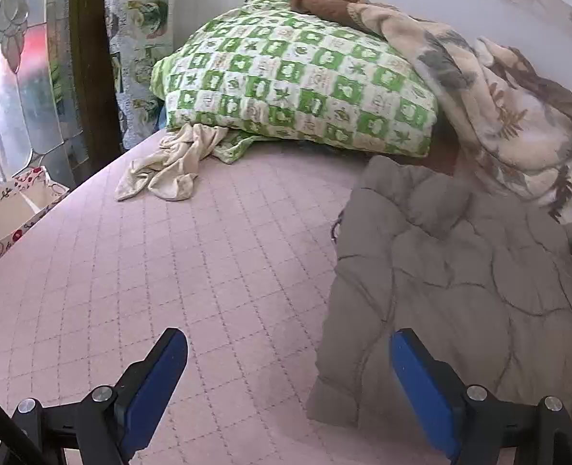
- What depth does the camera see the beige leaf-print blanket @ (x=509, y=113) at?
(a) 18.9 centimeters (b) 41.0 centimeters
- b
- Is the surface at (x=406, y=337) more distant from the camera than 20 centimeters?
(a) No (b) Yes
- a
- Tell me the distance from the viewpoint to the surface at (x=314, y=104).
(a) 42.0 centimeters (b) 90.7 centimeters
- a
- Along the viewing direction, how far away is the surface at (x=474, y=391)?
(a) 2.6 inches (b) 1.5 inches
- a
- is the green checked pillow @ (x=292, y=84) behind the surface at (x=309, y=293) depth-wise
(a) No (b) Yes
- b
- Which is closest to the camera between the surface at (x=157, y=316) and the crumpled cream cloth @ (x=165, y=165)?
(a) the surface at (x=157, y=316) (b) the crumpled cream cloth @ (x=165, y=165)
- a
